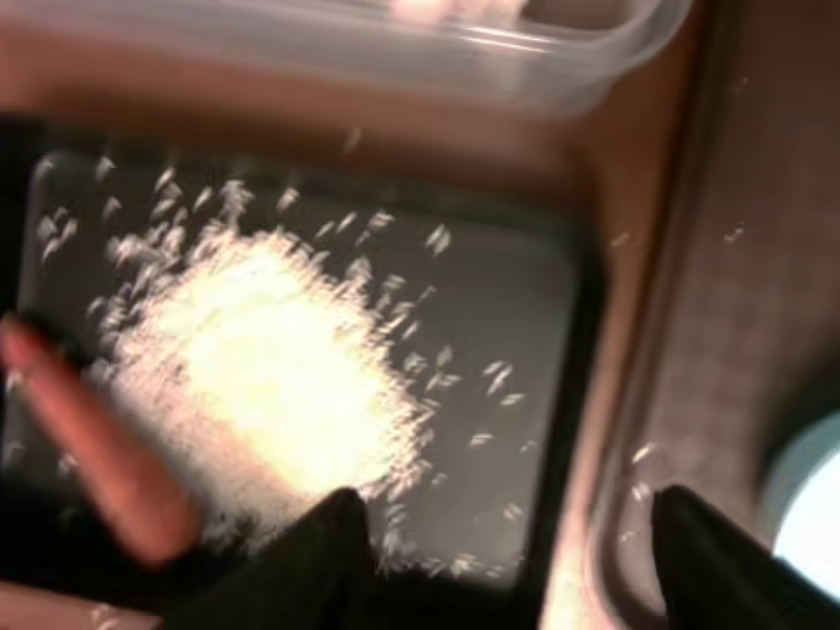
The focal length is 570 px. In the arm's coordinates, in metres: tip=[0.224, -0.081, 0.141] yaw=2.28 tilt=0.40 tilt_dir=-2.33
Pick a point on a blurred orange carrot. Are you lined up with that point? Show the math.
Blurred orange carrot: at (91, 457)
Spot straight below the gripper: (516, 374)
Gap right in the image ≈ -0.180 m
Gap up in the image ≈ -0.036 m
Image right, in the arm's axes = (cos(yaw), sin(yaw)) = (cos(2.28), sin(2.28)) = (-0.651, 0.759)
Image up, in the arm's axes = (-sin(yaw), cos(yaw)) = (-0.759, -0.651)
Move = gap right * image right + gap up * image up = -0.180 * (-0.651, 0.759) + (-0.036) * (-0.759, -0.651) = (0.145, -0.113) m
Goal = tip + move = (0.224, -0.081) + (0.145, -0.113) = (0.369, -0.194) m
Length of the move = sqrt(0.145^2 + (-0.113)^2) = 0.184 m
Lined up (within 0.02 m)? 0.184 >= 0.02, so no
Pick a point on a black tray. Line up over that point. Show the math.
Black tray: at (485, 300)
Spot straight below the gripper: (516, 374)
Gap right in the image ≈ -0.014 m
Gap up in the image ≈ 0.032 m
Image right, in the arm's axes = (cos(yaw), sin(yaw)) = (cos(2.28), sin(2.28)) = (-0.651, 0.759)
Image up, in the arm's axes = (-sin(yaw), cos(yaw)) = (-0.759, -0.651)
Move = gap right * image right + gap up * image up = -0.014 * (-0.651, 0.759) + 0.032 * (-0.759, -0.651) = (-0.015, -0.031) m
Goal = tip + move = (0.224, -0.081) + (-0.015, -0.031) = (0.209, -0.112) m
Length of the move = sqrt((-0.015)^2 + (-0.031)^2) = 0.034 m
Lined up already (within 0.02 m)? 0.034 >= 0.02, so no
